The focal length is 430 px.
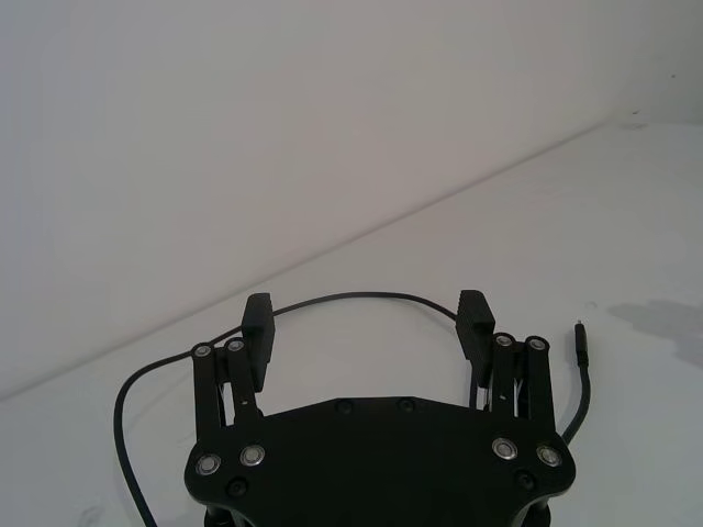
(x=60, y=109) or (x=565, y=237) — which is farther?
(x=565, y=237)

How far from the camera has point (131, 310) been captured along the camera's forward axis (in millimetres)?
412

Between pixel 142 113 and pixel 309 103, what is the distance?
15.5 centimetres

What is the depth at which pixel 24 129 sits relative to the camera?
316 mm

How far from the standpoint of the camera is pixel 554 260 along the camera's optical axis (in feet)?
1.330

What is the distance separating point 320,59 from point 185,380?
1.068 ft

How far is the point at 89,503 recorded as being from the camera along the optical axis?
11.08 inches

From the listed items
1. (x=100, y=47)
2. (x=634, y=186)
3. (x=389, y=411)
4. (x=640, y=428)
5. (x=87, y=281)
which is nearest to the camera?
(x=389, y=411)

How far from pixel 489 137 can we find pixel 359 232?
224 mm

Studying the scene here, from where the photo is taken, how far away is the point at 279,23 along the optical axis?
38.5 centimetres

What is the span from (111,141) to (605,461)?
1.350ft

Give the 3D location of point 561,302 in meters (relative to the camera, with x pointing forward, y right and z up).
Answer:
(0.354, 0.174, -0.031)

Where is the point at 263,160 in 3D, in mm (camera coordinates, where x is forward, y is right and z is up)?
(425, -86, 103)

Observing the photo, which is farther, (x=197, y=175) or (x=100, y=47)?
(x=197, y=175)

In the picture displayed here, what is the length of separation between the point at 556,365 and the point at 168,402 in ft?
0.999

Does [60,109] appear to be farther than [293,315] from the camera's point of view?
No

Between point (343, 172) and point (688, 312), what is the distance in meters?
0.334

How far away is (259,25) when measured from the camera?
14.85 inches

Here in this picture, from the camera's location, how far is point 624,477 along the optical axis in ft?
0.744

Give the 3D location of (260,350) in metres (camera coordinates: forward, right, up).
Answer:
(0.154, -0.032, -0.030)

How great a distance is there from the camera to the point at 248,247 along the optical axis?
0.452 metres

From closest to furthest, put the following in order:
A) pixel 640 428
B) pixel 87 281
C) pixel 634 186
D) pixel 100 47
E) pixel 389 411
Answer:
pixel 389 411 → pixel 640 428 → pixel 100 47 → pixel 87 281 → pixel 634 186

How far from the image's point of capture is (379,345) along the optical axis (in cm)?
37.0
